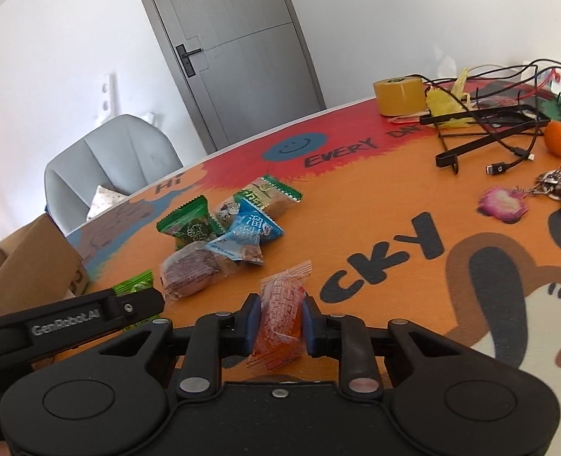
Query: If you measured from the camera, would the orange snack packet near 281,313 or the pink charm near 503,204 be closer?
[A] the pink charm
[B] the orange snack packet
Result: [B]
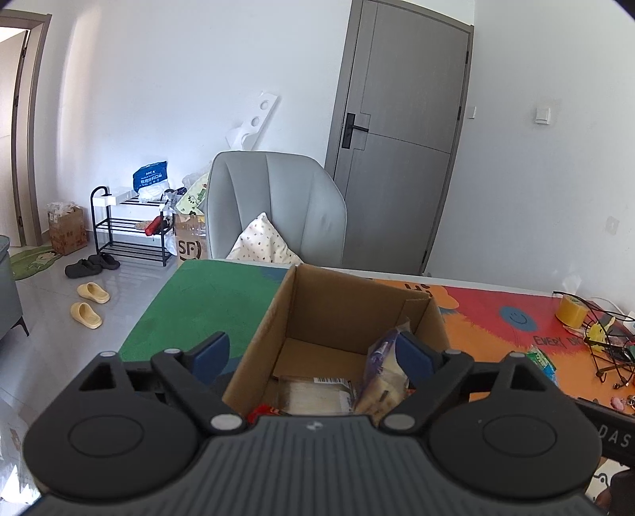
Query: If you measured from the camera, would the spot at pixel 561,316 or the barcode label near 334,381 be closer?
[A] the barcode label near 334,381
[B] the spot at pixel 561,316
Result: [A]
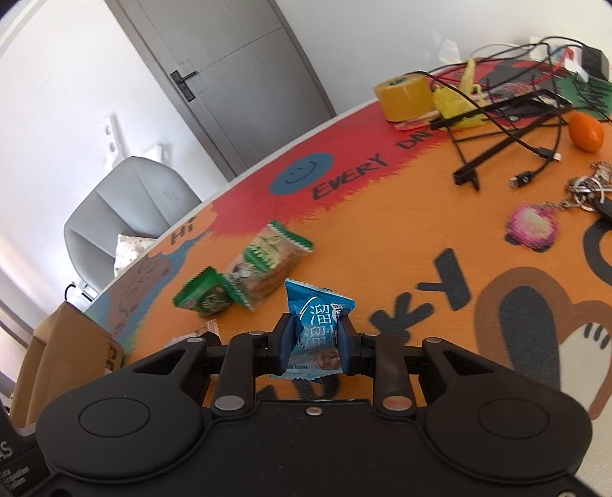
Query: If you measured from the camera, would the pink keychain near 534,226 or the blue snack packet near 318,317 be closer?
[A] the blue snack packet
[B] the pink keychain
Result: [A]
